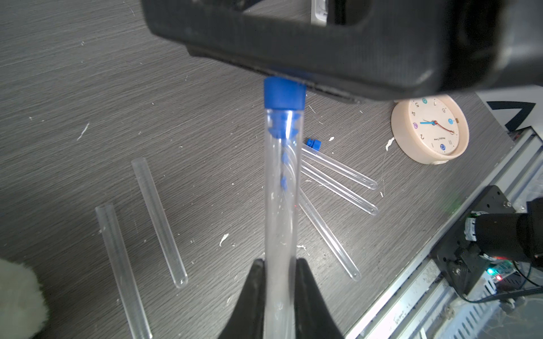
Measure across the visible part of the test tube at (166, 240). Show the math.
Physical span ~ 15.3 cm
Endpoints: (137, 158), (183, 286)
Apparent span = sqrt((183 - 137)**2 + (286 - 158)**2) = 136 px
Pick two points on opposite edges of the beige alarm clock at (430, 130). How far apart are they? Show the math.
Physical span ~ 13.2 cm
Endpoints: (393, 135), (467, 126)
Apparent span = sqrt((467 - 393)**2 + (135 - 126)**2) = 75 px
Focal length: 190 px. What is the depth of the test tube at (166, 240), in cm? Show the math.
Depth = focal length * physical span / apparent span = 190 * 15.3 / 136 = 21.4 cm
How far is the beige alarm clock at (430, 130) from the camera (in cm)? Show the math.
Depth = focal length * physical span / apparent span = 190 * 13.2 / 75 = 33.4 cm
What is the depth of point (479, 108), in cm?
40.7
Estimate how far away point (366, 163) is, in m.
0.309
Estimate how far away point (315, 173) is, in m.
0.283
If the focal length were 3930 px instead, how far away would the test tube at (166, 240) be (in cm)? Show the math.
Depth = focal length * physical span / apparent span = 3930 * 15.3 / 136 = 442.1 cm
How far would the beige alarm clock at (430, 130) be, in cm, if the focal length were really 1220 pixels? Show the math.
Depth = focal length * physical span / apparent span = 1220 * 13.2 / 75 = 214.7 cm
